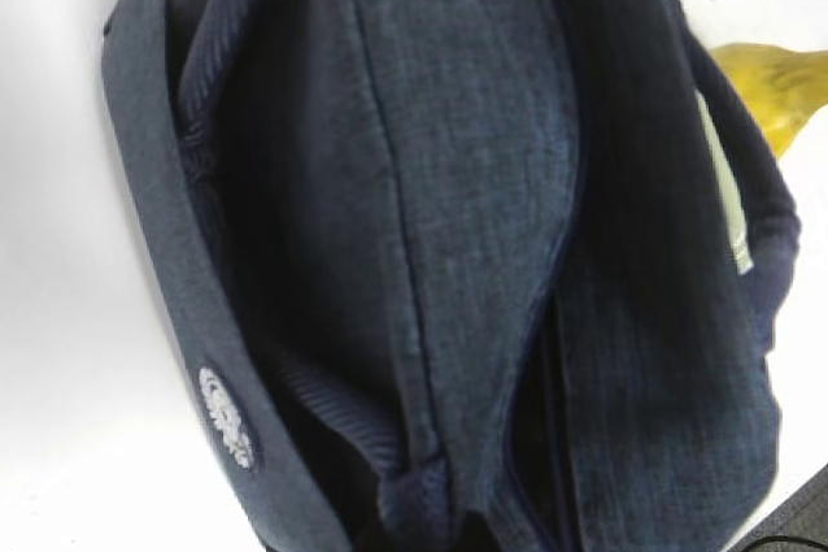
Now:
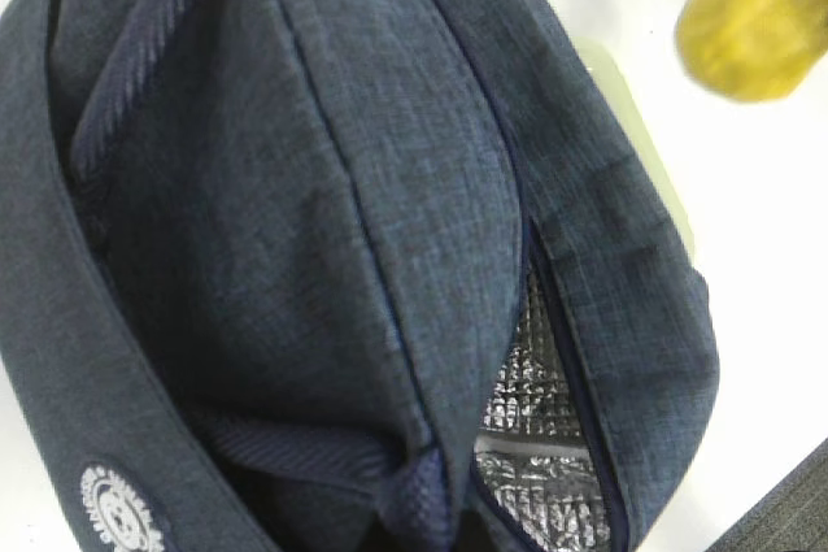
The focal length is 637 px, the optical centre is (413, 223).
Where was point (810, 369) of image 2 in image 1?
out of view
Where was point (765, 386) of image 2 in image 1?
[788, 386]
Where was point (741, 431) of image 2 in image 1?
hidden
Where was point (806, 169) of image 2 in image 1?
out of view
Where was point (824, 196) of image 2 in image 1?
out of view
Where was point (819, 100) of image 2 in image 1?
out of view
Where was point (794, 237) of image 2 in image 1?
out of view
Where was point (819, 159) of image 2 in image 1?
out of view
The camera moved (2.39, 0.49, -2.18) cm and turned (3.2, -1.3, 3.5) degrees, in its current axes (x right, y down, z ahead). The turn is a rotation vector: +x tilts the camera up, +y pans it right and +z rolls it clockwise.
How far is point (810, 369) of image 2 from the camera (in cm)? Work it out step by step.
Match in image 1: out of view, so can't triangulate
Depth by eye ≈ 42.1 cm
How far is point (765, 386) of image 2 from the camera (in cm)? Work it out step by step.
Match in image 1: (788, 386)
Lens distortion: small
With the camera's turn undone = (788, 386) rotated by (-3.2, 1.3, -3.5) degrees = (824, 403)
Parallax in x = 824 − 765 = 59 px
Pixels from centre = 824 − 413 = 411 px
Depth = (focal length × move right − pixels from centre × move ahead) / parallax = (637 × 2.39 − 411 × (-2.18)) / 59 = (1522.43 − (-895.98)) / 59 = 2418.41 / 59 = 41.0 cm
